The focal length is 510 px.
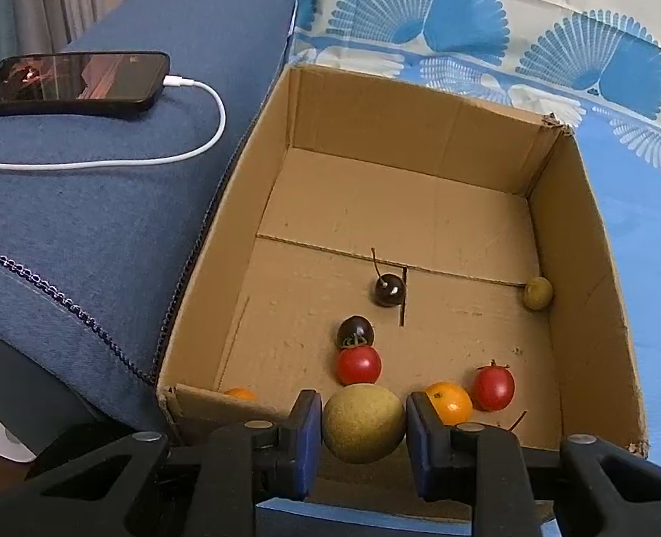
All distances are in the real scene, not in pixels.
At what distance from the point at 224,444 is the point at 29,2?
0.87 metres

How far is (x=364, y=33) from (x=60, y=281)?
0.61 metres

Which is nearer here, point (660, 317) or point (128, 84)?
point (128, 84)

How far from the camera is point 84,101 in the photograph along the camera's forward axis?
0.32m

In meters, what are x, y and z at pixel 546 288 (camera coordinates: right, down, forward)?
(0.186, 0.017, 0.415)

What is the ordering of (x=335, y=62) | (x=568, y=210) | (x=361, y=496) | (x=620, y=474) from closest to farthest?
(x=620, y=474), (x=361, y=496), (x=568, y=210), (x=335, y=62)

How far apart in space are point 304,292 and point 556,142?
0.939 feet

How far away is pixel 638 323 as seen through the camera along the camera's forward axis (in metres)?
0.46

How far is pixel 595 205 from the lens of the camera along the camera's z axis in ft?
1.23

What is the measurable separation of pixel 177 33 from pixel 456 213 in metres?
0.33

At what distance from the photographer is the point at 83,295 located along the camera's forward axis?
10.62 inches

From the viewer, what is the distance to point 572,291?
1.276 ft

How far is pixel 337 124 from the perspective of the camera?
1.632 feet

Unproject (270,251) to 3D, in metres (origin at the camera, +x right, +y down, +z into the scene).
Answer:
(-0.052, -0.015, 0.439)

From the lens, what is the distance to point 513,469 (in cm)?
8.2

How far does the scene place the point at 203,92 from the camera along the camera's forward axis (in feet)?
1.29

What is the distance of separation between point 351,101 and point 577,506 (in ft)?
1.47

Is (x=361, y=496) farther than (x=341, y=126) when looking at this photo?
No

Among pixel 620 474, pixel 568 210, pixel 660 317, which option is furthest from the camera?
pixel 660 317

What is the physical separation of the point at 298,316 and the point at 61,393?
19.5 cm

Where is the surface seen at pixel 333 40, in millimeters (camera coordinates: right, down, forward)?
(1, -345, 719)

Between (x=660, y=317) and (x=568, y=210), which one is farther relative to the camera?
(x=660, y=317)

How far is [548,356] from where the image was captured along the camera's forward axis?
1.298 feet
